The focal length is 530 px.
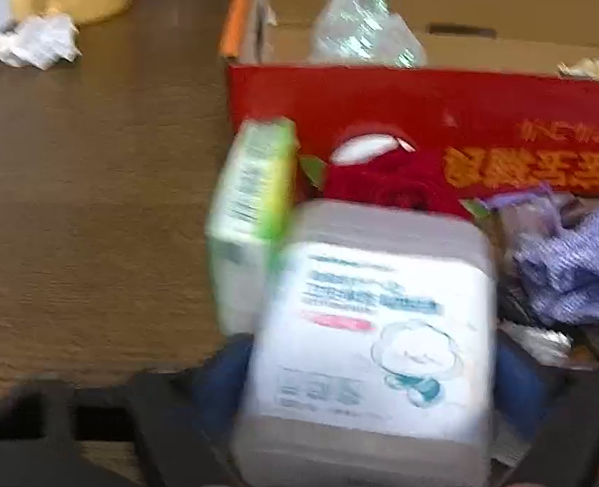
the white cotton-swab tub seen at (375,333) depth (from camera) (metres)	0.125
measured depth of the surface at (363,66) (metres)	0.181
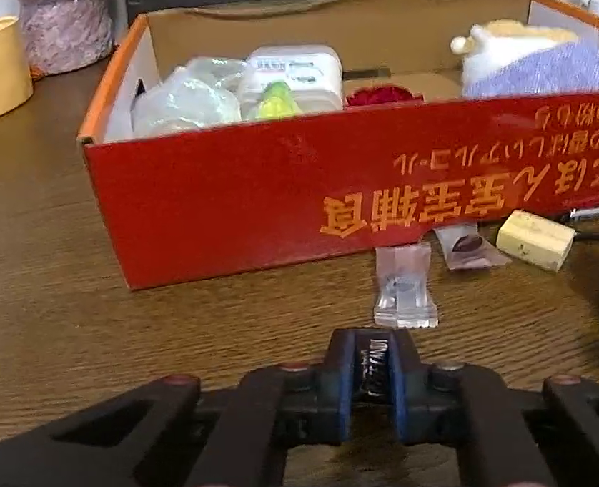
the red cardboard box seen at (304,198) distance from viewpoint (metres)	0.206
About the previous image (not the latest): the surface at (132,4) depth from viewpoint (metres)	0.456
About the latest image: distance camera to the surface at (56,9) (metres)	0.458
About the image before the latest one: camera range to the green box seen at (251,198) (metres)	0.160
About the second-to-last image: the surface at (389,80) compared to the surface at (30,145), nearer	surface at (389,80)
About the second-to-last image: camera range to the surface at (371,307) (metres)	0.130
